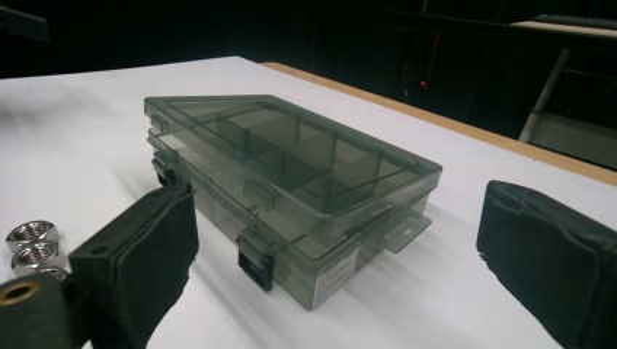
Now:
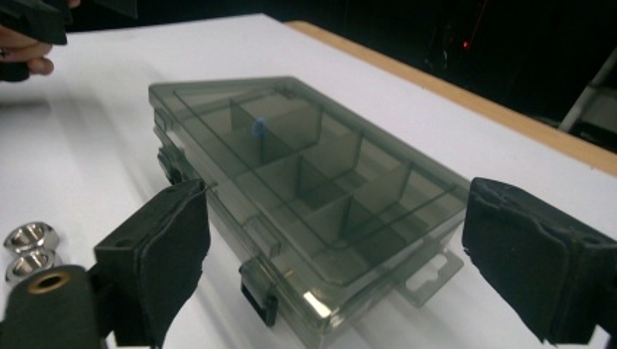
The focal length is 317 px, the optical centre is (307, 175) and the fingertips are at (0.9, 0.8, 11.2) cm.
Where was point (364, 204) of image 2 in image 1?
[343, 181]
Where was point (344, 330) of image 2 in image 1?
[334, 290]
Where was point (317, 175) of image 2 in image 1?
[300, 163]
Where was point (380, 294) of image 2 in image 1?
[363, 261]
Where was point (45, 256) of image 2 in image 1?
[49, 247]
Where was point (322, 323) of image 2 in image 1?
[317, 263]
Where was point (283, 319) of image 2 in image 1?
[278, 285]
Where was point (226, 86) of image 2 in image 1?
[214, 100]
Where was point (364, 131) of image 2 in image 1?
[337, 132]
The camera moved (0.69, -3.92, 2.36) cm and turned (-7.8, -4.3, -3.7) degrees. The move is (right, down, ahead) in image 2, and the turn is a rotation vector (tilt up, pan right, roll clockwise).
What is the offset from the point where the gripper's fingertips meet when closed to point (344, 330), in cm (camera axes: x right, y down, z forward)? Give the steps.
In image 1: (334, 290)
Lens distortion: small
Corrected for the turn = (334, 290) rotated by (7.8, 4.3, 3.7) degrees = (351, 246)
Shift in y = 246 - 330 = -84 px
Pixels from centre = 246 - 175 = 71 px
Depth = (focal length * move down - pixels from centre * move ahead) / shift = (317 * (-3.92) - 71 * 2.36) / (-84) = (-1242.64 - 167.56) / (-84) = -1410.2 / (-84) = 16.8 cm
Right of the camera = (x - centre x) * depth / focal length = (344 - 307) * 16.8 / 317 = 2.0 cm
Down from the camera = (y - centre y) * depth / focal length = (330 - 175) * 16.8 / 317 = 8.2 cm
Offset = (right, down, depth) - fingertips = (2.0, 8.2, 16.8) - (0.9, 0.8, 11.2) = (1.1, 7.4, 5.6) cm
Would closing now pinch that exact spot? no
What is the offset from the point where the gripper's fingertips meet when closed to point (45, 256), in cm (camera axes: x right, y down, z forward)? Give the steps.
In image 1: (49, 247)
Lens distortion: small
Corrected for the turn = (49, 247) rotated by (7.8, 4.3, 3.7) degrees = (88, 185)
Shift in y = 185 - 256 = -71 px
Pixels from centre = 185 - 175 = 10 px
Depth = (focal length * move down - pixels from centre * move ahead) / shift = (317 * (-3.92) - 10 * 2.36) / (-71) = (-1242.64 - 23.6) / (-71) = -1266.24 / (-71) = 17.8 cm
Right of the camera: about -14.9 cm
Down from the camera: about 4.6 cm
Offset = (right, down, depth) - fingertips = (-14.9, 4.6, 17.8) - (0.9, 0.8, 11.2) = (-15.8, 3.8, 6.6) cm
Would closing now pinch that exact spot? no
